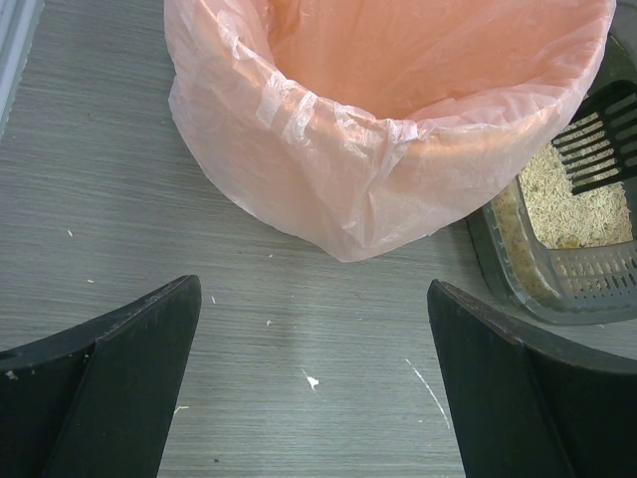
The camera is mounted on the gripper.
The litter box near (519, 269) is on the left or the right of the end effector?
right

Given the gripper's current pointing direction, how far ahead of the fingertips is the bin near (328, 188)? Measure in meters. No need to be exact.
0.06 meters

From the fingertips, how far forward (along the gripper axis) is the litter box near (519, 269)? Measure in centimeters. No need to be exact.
12 centimeters

